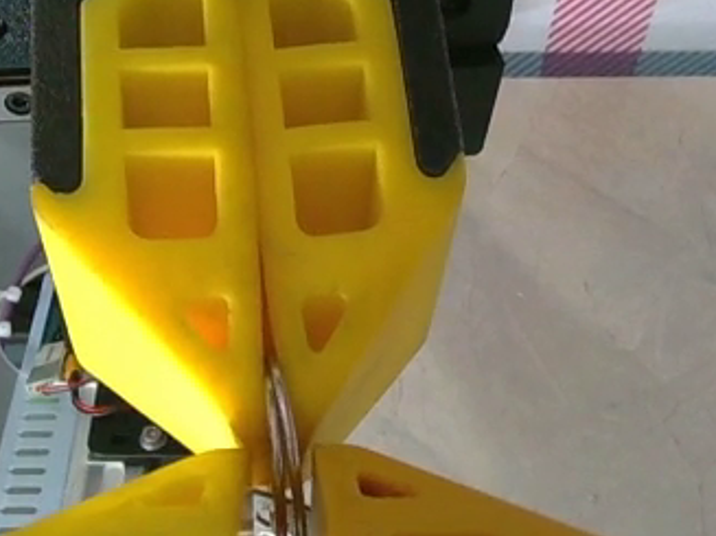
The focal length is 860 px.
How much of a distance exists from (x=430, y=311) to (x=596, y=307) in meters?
0.467

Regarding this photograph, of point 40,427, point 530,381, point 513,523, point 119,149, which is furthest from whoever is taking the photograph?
point 530,381

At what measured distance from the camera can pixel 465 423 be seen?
49.3 cm

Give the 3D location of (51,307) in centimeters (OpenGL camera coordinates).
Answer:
(-19.2, -2.5, -52.7)

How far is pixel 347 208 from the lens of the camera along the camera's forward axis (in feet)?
0.349

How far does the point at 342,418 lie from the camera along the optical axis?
0.100 metres

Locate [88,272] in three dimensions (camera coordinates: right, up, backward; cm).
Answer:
(-3.0, -0.1, -9.4)

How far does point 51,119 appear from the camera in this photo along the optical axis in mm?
97

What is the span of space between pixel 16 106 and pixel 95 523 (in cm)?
10.0

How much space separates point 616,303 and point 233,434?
498 millimetres

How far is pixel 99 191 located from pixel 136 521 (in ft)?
0.124

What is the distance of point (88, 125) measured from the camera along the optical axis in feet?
0.320

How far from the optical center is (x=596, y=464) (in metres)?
0.481

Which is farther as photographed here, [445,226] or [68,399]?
[68,399]

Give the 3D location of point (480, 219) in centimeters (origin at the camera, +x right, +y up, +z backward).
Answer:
(8.3, 3.4, -60.6)

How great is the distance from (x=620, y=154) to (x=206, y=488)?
62.8 centimetres

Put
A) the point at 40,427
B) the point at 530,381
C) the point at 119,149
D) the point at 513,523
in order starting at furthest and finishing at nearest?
1. the point at 530,381
2. the point at 40,427
3. the point at 119,149
4. the point at 513,523

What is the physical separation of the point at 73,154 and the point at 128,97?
0.011 metres

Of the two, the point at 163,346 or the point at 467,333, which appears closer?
the point at 163,346

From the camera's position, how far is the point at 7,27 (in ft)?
0.439

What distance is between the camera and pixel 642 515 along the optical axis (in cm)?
46.4

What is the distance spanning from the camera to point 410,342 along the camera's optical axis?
0.109 meters

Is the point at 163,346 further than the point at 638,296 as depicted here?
No
